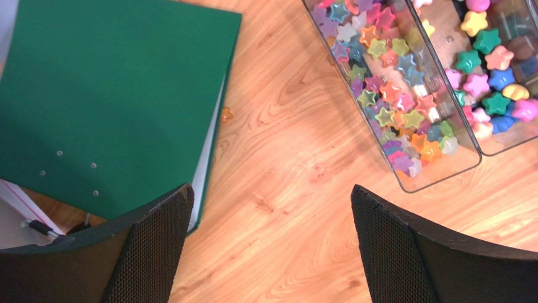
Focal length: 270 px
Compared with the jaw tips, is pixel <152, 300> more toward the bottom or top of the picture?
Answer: bottom
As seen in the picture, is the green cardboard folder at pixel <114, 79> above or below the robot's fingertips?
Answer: above
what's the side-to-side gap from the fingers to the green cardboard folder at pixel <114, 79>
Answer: 7.8 inches left
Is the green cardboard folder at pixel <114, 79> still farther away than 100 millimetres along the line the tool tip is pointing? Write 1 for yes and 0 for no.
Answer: 1
